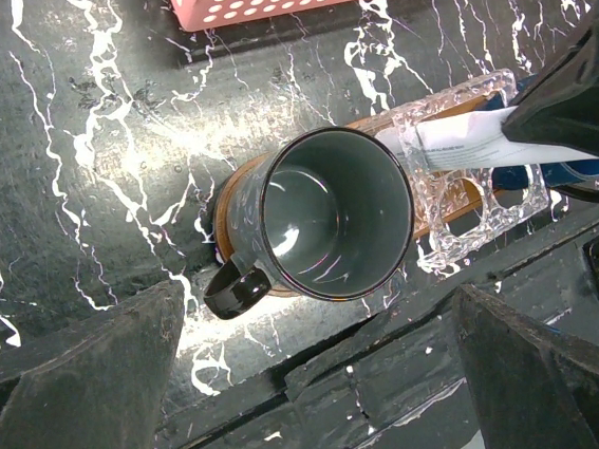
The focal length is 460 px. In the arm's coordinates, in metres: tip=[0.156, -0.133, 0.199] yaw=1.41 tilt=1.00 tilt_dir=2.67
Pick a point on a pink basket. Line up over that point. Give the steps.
Pink basket: at (234, 1)
Spot straight below the gripper: (242, 281)
Error right in the image ≈ 0.005 m
Error up in the image ≈ 0.171 m
Image right, in the arm's axes = (cos(yaw), sin(yaw)) = (cos(1.41), sin(1.41)) = (0.160, 0.987)
Image up, in the arm's axes = (-sin(yaw), cos(yaw)) = (-0.987, 0.160)
Move = error right × image right + error up × image up = 0.005 × (0.160, 0.987) + 0.171 × (-0.987, 0.160) = (-0.168, 0.032) m
Target = tip + move = (0.156, -0.133) + (-0.168, 0.032) = (-0.012, -0.101) m
Distance to move = √((-0.168)² + 0.032²) = 0.171 m
Already lined up (within 0.02 m)? 0.171 ≥ 0.02, so no
